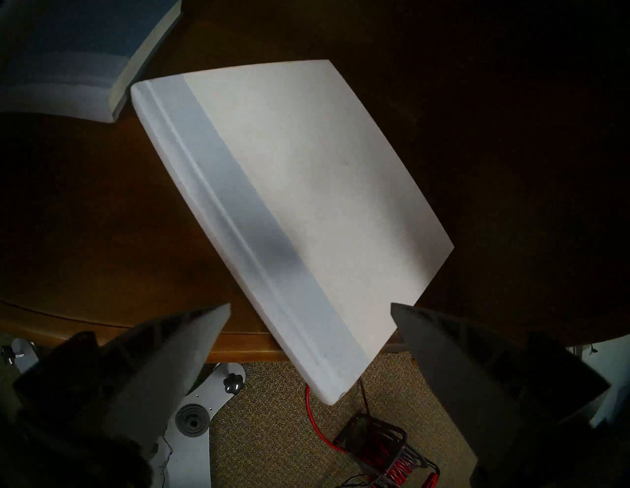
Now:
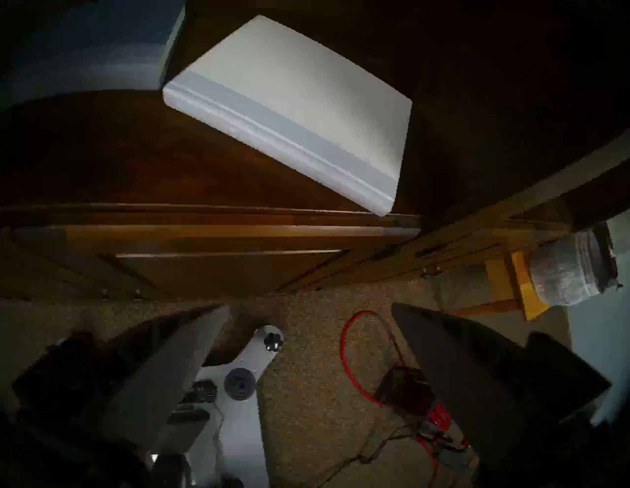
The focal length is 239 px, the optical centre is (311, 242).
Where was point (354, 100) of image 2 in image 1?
[375, 173]
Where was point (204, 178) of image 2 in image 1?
[152, 277]
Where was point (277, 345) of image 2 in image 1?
[237, 386]
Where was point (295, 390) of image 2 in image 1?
[251, 429]
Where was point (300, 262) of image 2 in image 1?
hidden
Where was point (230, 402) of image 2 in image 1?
[180, 437]
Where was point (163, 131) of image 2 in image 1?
[105, 194]
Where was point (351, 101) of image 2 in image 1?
[370, 174]
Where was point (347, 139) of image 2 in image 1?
[360, 231]
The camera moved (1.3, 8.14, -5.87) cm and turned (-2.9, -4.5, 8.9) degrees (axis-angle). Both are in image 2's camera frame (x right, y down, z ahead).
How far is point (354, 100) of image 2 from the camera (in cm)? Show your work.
Same point in image 1: (375, 173)
Lens distortion: too large to triangulate
Estimated depth ≈ 26.5 cm
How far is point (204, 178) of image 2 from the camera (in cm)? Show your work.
Same point in image 1: (152, 277)
Lens distortion: too large to triangulate
Estimated depth ≈ 19.7 cm
